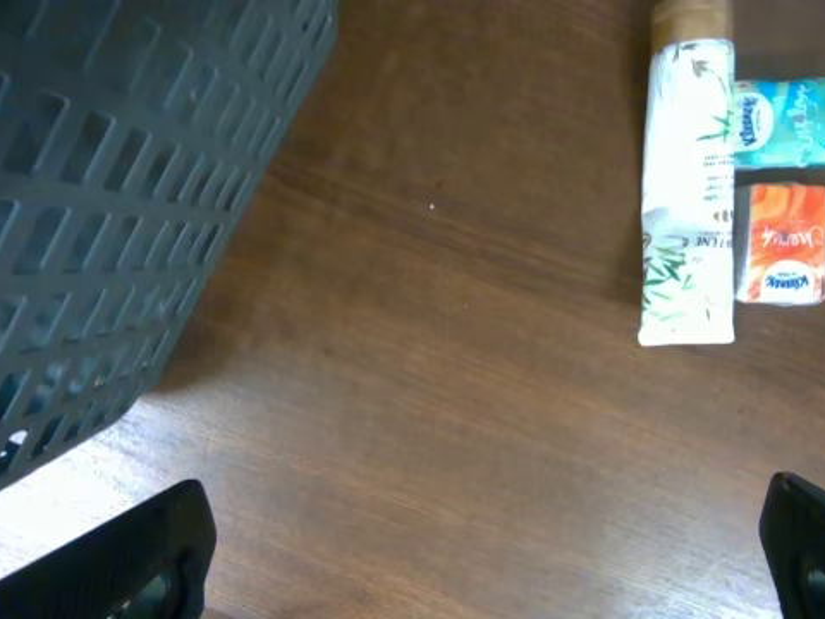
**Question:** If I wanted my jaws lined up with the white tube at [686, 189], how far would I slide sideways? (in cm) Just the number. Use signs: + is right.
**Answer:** 11.7

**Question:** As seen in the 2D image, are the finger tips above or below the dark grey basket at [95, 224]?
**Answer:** below

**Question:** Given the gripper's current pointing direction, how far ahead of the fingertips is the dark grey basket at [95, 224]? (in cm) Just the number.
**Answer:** 14.4

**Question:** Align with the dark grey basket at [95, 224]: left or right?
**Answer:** left

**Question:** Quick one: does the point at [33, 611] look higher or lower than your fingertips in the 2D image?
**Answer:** lower

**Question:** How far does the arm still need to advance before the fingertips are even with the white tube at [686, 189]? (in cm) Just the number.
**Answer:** 26.4

